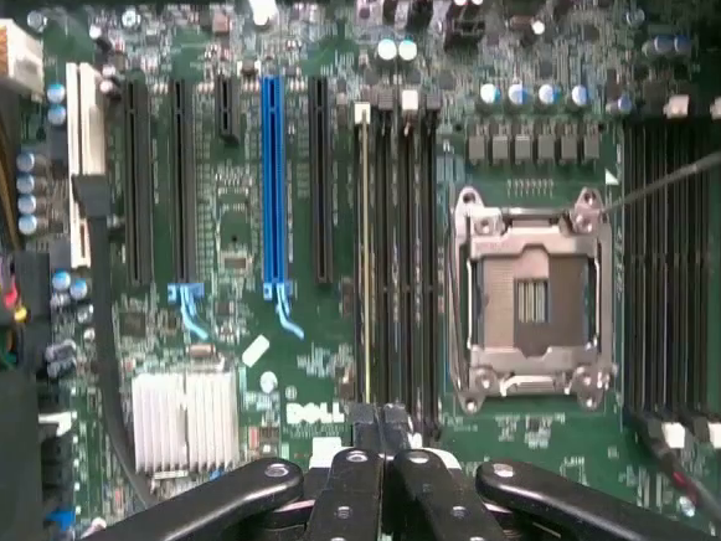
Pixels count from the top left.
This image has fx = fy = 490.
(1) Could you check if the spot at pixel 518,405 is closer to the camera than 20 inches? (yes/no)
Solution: Yes.
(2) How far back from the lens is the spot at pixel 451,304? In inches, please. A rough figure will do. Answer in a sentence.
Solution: The spot at pixel 451,304 is at a depth of 9 inches.
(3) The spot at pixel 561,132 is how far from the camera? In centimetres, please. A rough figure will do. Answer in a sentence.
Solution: The estimated depth of the spot at pixel 561,132 from the camera is 22 centimetres.
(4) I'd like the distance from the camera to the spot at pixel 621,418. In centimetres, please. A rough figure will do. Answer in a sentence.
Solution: In camera coordinates, the spot at pixel 621,418 has a depth of 23 centimetres.
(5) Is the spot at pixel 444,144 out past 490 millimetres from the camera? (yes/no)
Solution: No.
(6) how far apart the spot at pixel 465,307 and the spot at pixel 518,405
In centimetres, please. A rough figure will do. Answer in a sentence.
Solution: The vector from the spot at pixel 465,307 to the spot at pixel 518,405 has a length of 5 centimetres.
